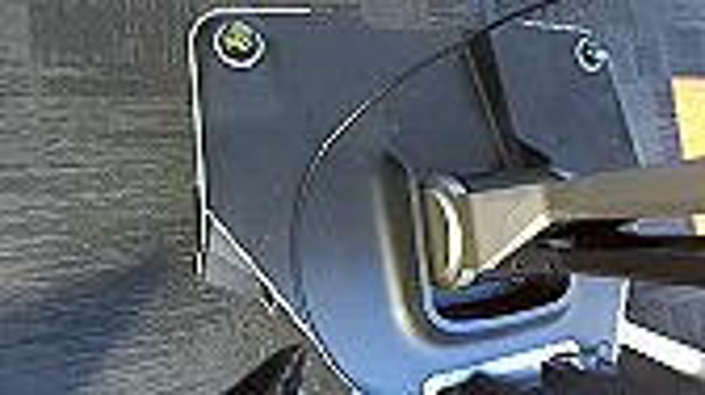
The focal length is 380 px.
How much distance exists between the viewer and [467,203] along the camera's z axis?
0.358 m

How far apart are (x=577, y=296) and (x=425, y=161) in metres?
0.272

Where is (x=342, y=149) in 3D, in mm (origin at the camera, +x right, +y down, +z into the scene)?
(-7, -70, 450)

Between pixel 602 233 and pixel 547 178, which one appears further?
pixel 547 178

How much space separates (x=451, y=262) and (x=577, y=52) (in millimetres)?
455

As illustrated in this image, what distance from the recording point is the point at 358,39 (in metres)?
0.493

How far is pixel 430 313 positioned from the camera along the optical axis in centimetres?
41.0

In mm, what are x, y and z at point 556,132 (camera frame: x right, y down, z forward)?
(310, -113, 558)

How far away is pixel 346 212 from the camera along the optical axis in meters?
0.434

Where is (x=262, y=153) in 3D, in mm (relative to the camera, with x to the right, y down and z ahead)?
(-95, -61, 421)

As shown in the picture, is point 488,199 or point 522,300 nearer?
point 488,199

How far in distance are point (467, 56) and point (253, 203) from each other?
41.6 cm

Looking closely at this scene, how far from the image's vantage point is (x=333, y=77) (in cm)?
46.9

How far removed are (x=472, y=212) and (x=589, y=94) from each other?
404mm

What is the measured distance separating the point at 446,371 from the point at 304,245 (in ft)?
0.713

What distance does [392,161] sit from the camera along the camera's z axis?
1.510 ft

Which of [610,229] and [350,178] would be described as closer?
[610,229]

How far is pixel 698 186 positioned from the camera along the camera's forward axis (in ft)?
0.662

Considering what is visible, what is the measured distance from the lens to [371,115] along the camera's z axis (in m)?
0.472

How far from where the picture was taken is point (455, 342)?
43.7 cm

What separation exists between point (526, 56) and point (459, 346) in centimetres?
44.1
